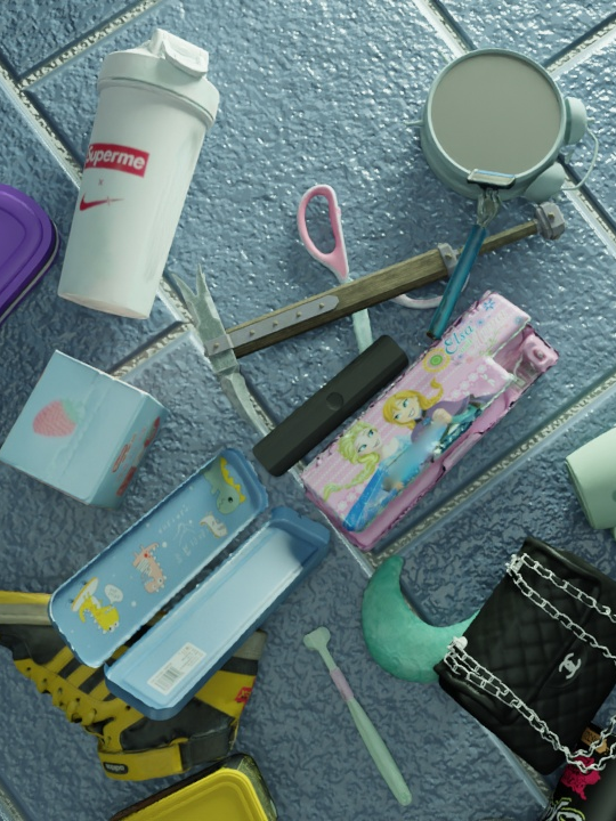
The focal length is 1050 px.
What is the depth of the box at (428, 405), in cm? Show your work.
Opposite edges: (328, 517), (530, 317)
Real span parallel to the image plane ≈ 22.7 cm
Apparent span = √((530 − 328)² + (517 − 317)²) = 284 px
Distance from the camera = focal length × real span / apparent span = 1050 × 22.7 / 284 = 83.9 cm
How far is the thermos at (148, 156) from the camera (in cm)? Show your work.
Opposite edges: (177, 36), (86, 307)
Real span parallel to the image plane ≈ 22.9 cm
Apparent span = √((177 − 86)² + (307 − 36)²) = 286 px
Distance from the camera = focal length × real span / apparent span = 1050 × 22.9 / 286 = 84.1 cm
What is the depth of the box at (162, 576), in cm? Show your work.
Opposite edges: (254, 469), (76, 658)
Real span parallel to the image plane ≈ 19.1 cm
Apparent span = √((254 − 76)² + (658 − 469)²) = 260 px
Distance from the camera = focal length × real span / apparent span = 1050 × 19.1 / 260 = 77.1 cm
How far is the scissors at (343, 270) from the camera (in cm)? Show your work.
Opposite edges: (299, 199), (371, 338)
Real span parallel to the image plane ≈ 13.1 cm
Apparent span = √((371 − 299)² + (338 − 199)²) = 157 px
Distance from the camera = focal length × real span / apparent span = 1050 × 13.1 / 157 = 87.6 cm
